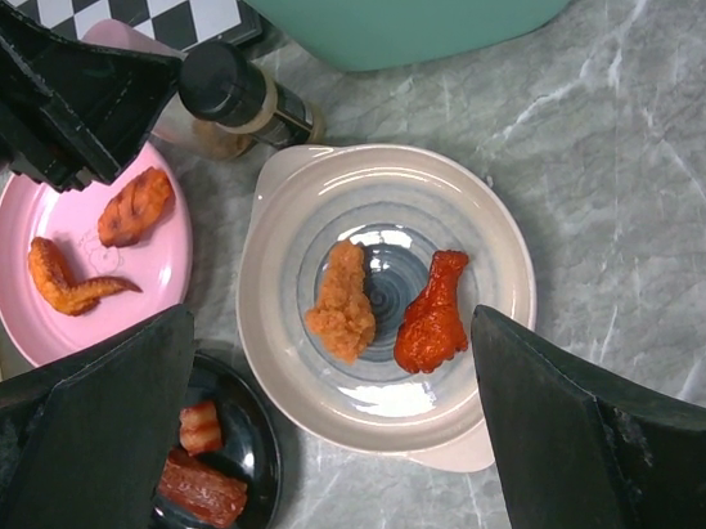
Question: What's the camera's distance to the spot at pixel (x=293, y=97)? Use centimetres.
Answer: Roughly 29.9 cm.

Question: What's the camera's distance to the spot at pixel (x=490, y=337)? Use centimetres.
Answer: Roughly 12.9 cm.

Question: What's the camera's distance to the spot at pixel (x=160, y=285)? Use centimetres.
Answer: Roughly 38.1 cm.

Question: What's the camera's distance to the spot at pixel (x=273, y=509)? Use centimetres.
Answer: Roughly 33.1 cm.

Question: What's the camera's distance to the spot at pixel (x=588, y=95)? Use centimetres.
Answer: Roughly 28.7 cm.

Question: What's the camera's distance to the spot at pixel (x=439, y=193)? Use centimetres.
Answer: Roughly 30.5 cm.

